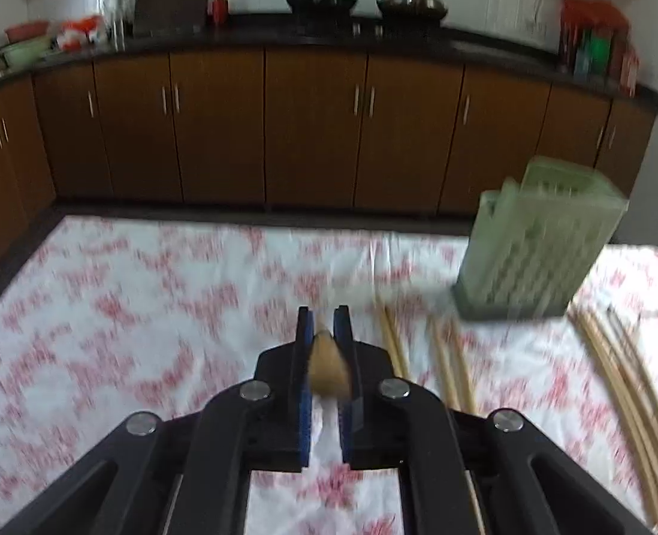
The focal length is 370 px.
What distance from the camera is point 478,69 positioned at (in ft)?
3.83

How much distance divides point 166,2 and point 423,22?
1.26m

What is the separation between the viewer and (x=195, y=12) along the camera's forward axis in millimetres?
1392

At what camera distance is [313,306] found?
0.33 metres

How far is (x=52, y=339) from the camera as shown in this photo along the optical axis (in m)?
0.26

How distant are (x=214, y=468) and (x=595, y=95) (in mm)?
1808

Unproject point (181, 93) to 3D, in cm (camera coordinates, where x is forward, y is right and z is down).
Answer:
(122.2, -57.2, -65.6)

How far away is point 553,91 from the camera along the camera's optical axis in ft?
3.91

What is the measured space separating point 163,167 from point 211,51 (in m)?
0.55

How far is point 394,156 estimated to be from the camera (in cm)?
140.6

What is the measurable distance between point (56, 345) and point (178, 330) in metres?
0.12

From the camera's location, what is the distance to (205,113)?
1.28 meters

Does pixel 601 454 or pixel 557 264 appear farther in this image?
pixel 557 264

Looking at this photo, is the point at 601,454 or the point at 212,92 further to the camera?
the point at 212,92

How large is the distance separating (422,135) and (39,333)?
4.549 feet

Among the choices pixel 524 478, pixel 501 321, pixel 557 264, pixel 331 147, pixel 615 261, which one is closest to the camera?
pixel 524 478

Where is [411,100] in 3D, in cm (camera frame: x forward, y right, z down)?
(125.9, 31.4, -62.0)

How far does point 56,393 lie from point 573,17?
231.4 cm

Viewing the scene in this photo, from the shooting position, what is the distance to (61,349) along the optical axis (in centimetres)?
25.4

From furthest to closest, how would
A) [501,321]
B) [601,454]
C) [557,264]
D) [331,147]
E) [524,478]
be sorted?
[331,147] > [501,321] > [557,264] > [601,454] > [524,478]

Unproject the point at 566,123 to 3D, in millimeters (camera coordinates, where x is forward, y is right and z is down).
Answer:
(1272, 1046, -596)

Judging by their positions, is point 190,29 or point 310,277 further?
point 190,29

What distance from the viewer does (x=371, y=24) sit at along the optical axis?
134.2 cm
